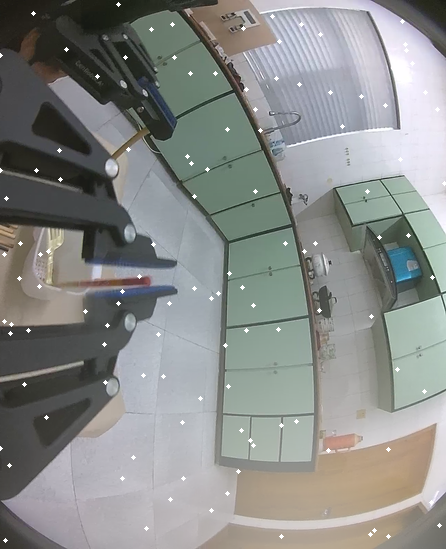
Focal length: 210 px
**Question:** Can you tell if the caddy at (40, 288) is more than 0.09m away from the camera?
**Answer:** yes

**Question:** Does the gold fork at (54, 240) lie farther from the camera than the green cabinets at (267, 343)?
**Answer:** no

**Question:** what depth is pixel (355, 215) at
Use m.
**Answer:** 1.75m

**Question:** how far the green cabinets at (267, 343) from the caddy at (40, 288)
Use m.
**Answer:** 1.55m

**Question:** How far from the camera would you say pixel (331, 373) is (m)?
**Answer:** 1.59m

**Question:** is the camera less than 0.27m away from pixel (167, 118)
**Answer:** yes

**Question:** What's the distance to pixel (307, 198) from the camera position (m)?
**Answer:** 2.13m

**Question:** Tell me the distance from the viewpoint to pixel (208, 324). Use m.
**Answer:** 1.62m

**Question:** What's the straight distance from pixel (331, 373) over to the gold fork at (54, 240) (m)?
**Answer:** 2.07m

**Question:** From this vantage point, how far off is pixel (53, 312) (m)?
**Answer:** 0.23m

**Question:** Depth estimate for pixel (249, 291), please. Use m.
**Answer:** 1.83m

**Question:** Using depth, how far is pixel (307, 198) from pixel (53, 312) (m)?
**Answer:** 2.43m

